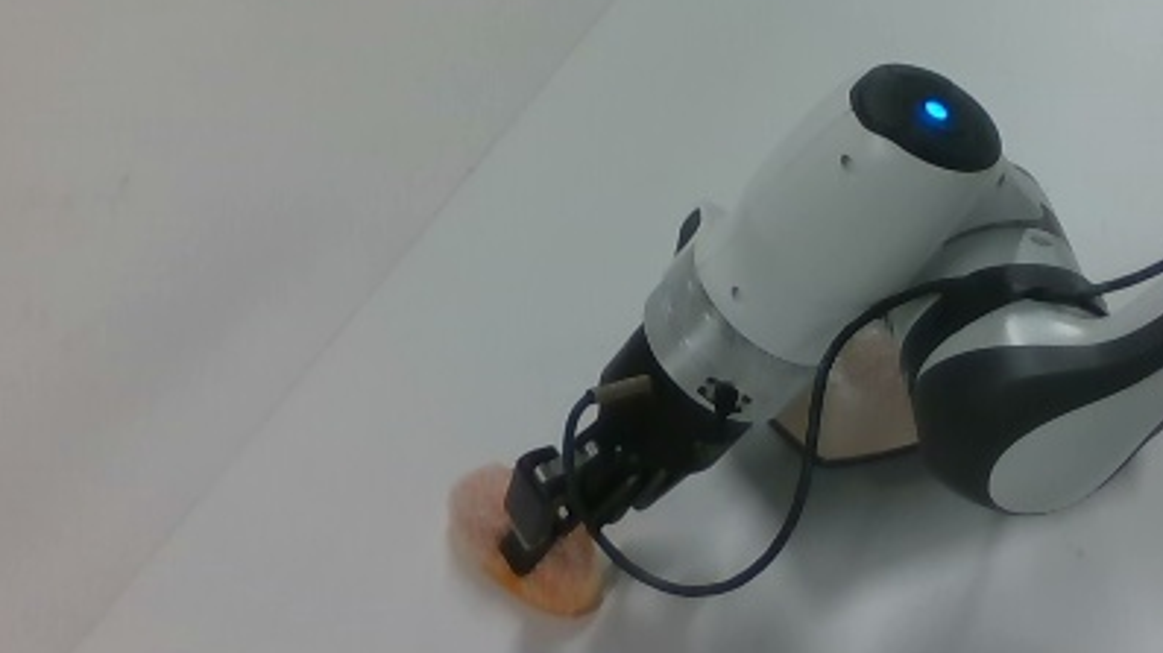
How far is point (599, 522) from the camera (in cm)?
96.5
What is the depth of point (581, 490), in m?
0.90
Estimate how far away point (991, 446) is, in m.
0.77
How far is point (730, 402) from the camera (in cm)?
82.7
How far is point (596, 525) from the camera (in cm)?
96.5
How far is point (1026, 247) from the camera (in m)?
0.81
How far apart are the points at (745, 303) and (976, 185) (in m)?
0.12
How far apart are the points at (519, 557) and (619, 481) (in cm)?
8.2
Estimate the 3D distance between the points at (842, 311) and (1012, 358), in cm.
7.9
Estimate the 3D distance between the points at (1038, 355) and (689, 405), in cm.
17.5
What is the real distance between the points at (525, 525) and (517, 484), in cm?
2.3
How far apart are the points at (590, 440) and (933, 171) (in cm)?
23.7
